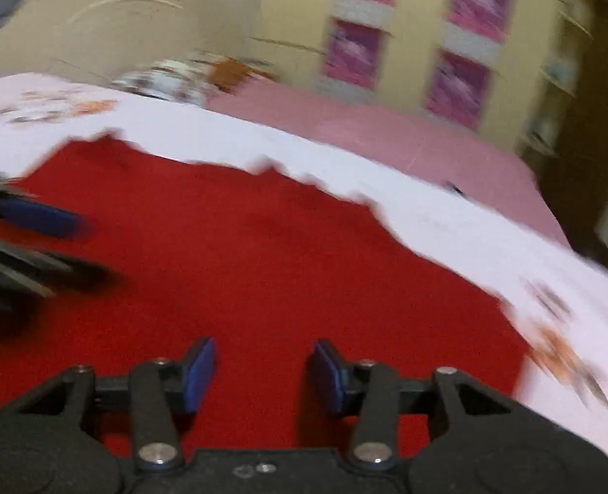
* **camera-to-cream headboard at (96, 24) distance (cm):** 115.8
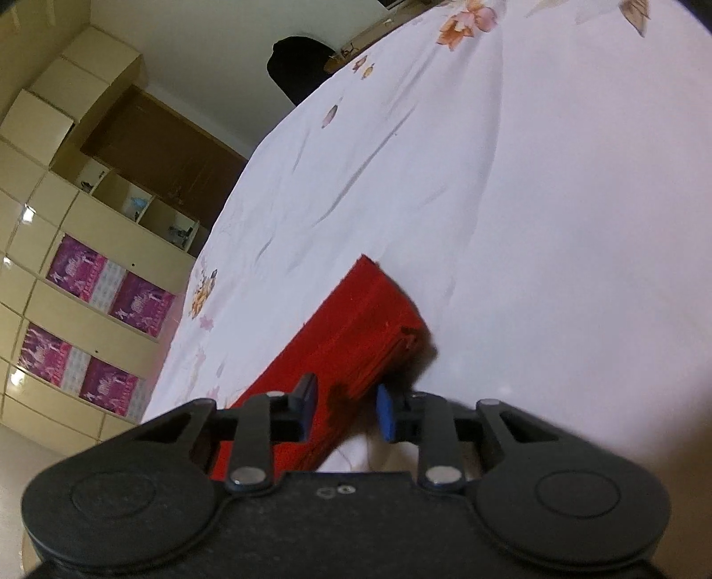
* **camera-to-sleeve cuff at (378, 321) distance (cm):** 15.2
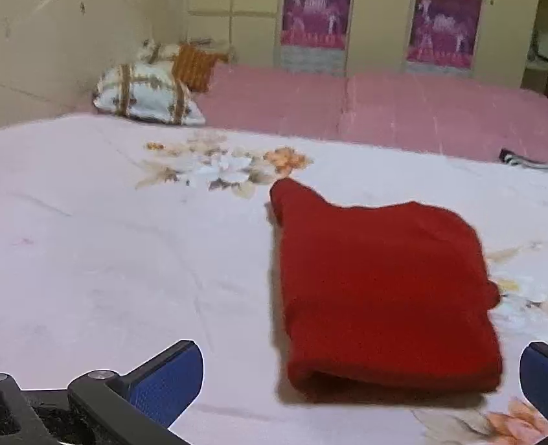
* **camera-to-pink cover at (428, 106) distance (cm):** 170.4
